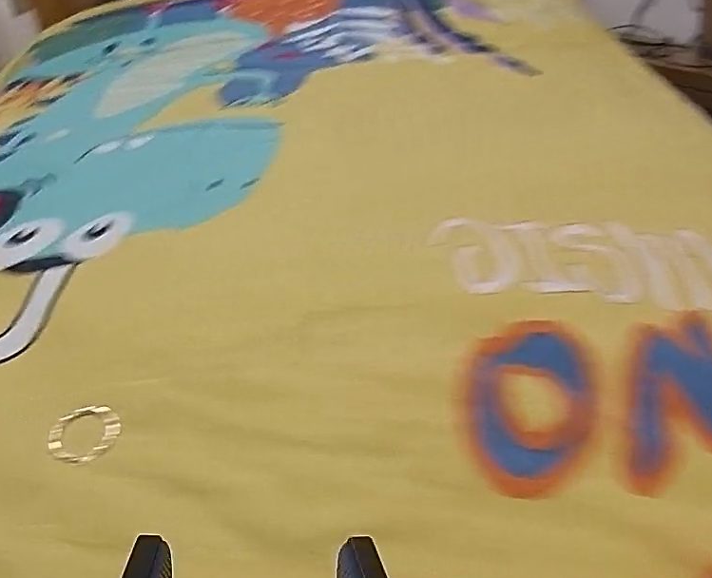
Along the camera's viewing axis, the spot at (56, 438) is 296 millimeters out.
Between the spot at (71, 559) and the spot at (681, 371), the distance is 347 millimeters.
The spot at (561, 84) and the spot at (681, 371) differ in depth, and the closer of them is the spot at (681, 371).
The spot at (539, 556) lies at a distance from the spot at (561, 84) of about 720 millimeters.
